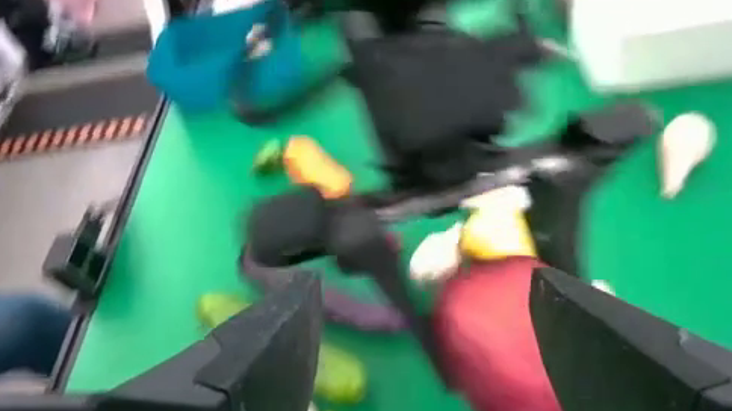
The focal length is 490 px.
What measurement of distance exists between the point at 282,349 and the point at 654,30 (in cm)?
52.3

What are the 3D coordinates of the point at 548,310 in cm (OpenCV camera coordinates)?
(3.5, 2.0, 9.4)

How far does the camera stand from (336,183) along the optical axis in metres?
0.477

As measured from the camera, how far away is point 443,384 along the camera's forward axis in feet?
0.697

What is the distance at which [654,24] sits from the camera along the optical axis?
46.9cm

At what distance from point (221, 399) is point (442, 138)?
0.503 ft

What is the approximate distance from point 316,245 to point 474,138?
80 millimetres

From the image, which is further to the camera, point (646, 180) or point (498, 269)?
point (646, 180)

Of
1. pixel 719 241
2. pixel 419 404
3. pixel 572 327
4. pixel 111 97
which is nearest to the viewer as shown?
pixel 572 327

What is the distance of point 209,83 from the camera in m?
0.634

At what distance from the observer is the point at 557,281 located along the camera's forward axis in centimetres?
9.4

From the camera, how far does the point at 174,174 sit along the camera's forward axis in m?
0.579

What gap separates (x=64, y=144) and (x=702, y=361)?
255.7cm

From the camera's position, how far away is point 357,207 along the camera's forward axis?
21.3cm

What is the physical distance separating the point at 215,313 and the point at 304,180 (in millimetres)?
165

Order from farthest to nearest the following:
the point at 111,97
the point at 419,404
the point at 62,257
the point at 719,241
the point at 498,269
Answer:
the point at 111,97 > the point at 62,257 > the point at 719,241 > the point at 419,404 > the point at 498,269

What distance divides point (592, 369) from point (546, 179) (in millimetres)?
155

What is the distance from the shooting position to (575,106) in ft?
1.736

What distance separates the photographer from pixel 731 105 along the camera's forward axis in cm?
48.8

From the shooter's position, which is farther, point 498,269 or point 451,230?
point 451,230

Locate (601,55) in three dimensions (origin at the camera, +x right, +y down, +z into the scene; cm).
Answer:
(24.8, -15.9, 51.3)

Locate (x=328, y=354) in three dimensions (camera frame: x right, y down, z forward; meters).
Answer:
(-0.027, 0.109, 0.360)

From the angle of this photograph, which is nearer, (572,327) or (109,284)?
(572,327)
